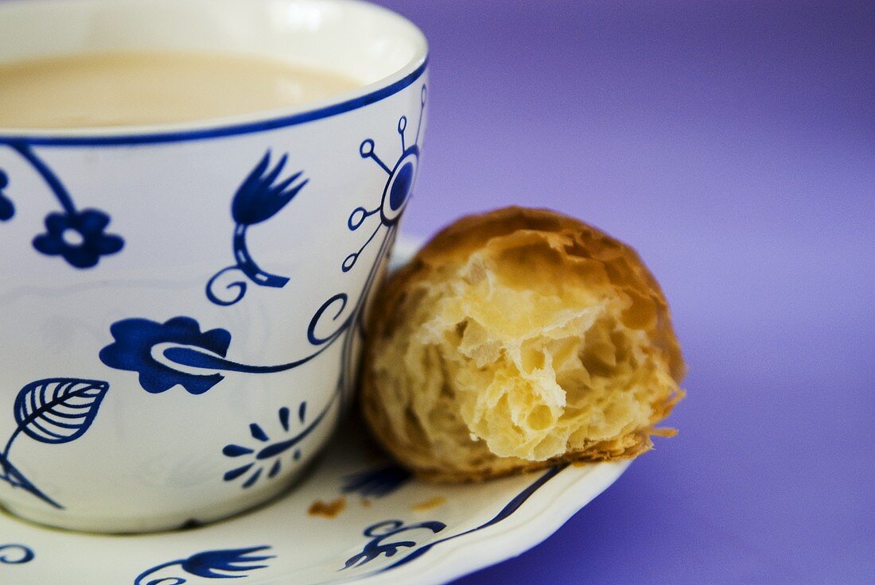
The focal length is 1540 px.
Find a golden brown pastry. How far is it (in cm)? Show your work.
Position in the image: (519, 349)
Opposite edges: (361, 377), (668, 325)
Size in the image = sqrt((668 - 361)**2 + (377 - 325)**2) = 311 px
Real size ~ 5.6 cm
Distance from the camera = focal length * real size / size in the image = 1540 * 5.6 / 311 = 27.7 cm
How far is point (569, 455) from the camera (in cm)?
27.1
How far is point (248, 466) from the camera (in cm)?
28.2
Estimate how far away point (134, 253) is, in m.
0.24
